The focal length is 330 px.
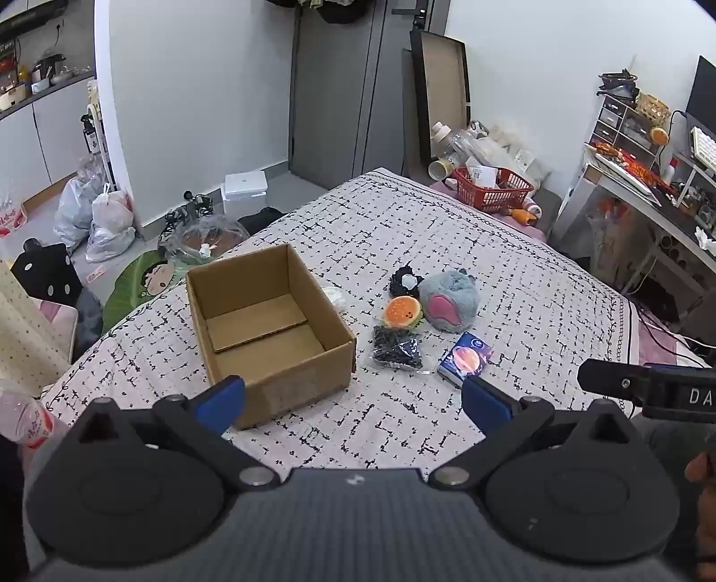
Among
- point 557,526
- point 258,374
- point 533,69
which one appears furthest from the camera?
point 533,69

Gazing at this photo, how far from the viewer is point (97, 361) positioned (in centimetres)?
36.6

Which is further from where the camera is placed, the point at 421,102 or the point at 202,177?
the point at 202,177

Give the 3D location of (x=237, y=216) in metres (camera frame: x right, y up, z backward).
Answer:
(-0.499, 0.351, -1.342)

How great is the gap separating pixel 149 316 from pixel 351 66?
131.2cm

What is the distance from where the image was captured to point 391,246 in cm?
60.8

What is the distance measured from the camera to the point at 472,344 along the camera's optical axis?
1.386 feet

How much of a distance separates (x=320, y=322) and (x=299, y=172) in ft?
5.049

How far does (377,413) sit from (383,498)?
337 mm

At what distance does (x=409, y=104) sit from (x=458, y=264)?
0.518 meters

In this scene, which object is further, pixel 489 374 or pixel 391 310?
pixel 391 310

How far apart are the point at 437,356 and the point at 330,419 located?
166mm

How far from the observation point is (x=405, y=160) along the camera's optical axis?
2.895ft

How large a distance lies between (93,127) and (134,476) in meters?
1.632

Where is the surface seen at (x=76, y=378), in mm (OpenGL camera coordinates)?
(-395, -114, -341)

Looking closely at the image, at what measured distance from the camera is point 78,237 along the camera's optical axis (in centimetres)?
110.6

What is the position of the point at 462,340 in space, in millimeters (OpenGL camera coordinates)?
(145, -56, -428)

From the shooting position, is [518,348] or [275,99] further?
[275,99]

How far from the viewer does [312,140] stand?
1561 millimetres

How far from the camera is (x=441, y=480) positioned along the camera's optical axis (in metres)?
0.059

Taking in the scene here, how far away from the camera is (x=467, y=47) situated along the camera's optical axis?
87.8 cm

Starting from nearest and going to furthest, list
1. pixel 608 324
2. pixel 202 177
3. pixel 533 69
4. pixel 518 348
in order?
pixel 518 348 → pixel 608 324 → pixel 533 69 → pixel 202 177

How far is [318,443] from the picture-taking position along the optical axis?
350 millimetres
